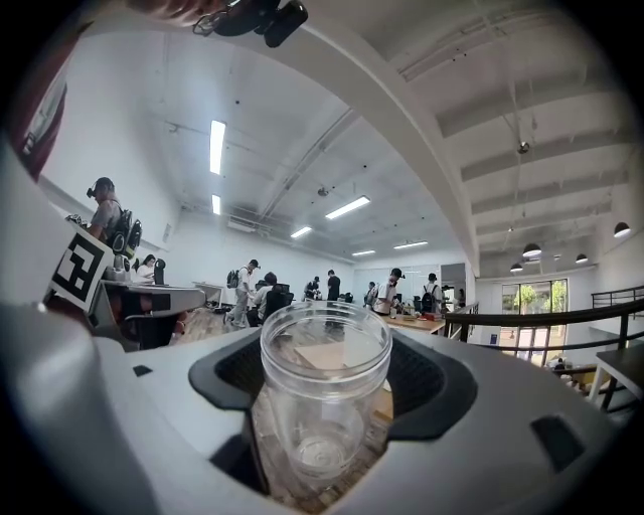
the surface at 423,267 depth value: 5.45 m.
the surface at 305,160 depth value: 2.62 m.
the surface at 234,162 depth value: 2.84 m.
